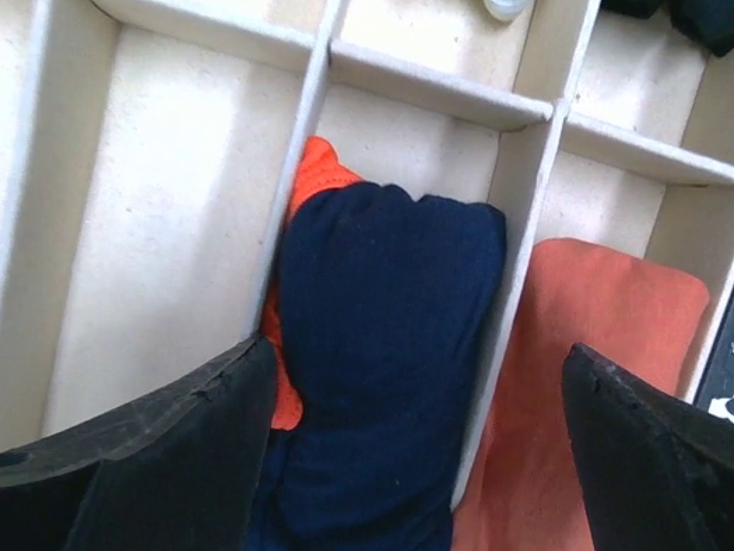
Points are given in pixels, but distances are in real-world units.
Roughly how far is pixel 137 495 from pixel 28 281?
97mm

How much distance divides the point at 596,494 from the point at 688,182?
0.105 metres

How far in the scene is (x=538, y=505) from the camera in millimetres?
153

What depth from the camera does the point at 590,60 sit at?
0.182 m

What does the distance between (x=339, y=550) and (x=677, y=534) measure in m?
0.091

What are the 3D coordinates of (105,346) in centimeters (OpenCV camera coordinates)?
(-7.8, 2.1, 19.0)

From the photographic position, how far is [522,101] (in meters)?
0.142

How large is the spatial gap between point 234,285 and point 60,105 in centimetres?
6.7

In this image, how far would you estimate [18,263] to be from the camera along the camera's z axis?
0.151m

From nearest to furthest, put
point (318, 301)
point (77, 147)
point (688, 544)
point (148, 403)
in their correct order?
1. point (688, 544)
2. point (148, 403)
3. point (318, 301)
4. point (77, 147)

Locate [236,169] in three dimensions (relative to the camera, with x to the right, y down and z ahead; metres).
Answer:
(-0.038, -0.031, 0.183)

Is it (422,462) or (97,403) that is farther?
(97,403)

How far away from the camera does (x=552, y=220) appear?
0.190 metres

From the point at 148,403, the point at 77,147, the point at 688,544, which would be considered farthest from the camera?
the point at 77,147

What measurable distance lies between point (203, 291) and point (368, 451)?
2.99 inches

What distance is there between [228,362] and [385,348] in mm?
37

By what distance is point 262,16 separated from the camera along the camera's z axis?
17.6 cm

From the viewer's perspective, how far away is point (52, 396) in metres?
0.192

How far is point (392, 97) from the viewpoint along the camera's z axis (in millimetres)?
175

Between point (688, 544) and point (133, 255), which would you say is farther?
point (133, 255)

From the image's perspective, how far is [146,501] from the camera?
0.083 m

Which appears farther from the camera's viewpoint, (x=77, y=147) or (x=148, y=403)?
(x=77, y=147)

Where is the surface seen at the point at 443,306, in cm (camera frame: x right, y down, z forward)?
(1.9, 0.8, 14.5)
